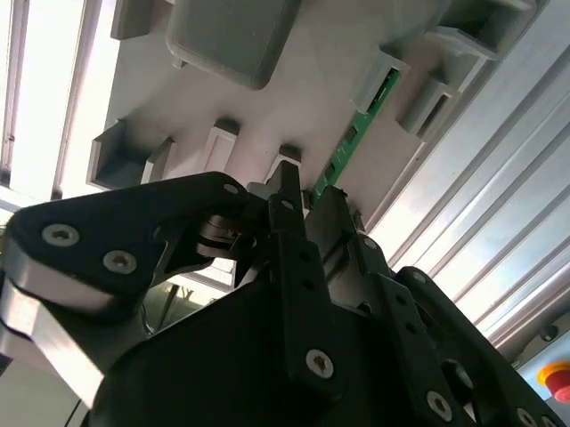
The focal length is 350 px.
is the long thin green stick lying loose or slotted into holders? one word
slotted
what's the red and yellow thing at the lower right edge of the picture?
an emergency stop button
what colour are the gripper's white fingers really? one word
black
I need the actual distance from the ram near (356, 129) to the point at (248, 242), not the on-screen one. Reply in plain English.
The segment joining the ram near (356, 129) and the point at (248, 242) has a length of 0.139 m.
